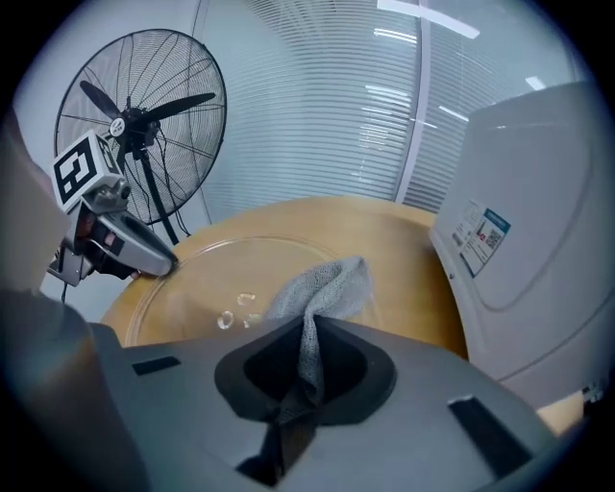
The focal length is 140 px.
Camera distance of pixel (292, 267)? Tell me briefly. 7 inches or so.
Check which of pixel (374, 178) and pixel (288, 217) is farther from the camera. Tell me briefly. Pixel (374, 178).
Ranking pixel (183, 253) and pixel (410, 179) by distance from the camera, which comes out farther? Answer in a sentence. It's pixel (410, 179).
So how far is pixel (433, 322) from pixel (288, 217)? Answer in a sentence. I get 11 inches.
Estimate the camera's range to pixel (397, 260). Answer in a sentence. It's roughly 8 inches from the lens.
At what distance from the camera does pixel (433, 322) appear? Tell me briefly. Maybe 5 inches.
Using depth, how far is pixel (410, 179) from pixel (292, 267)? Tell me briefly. About 22 inches.
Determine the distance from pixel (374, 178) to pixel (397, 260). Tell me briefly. About 17 inches, straight-line.
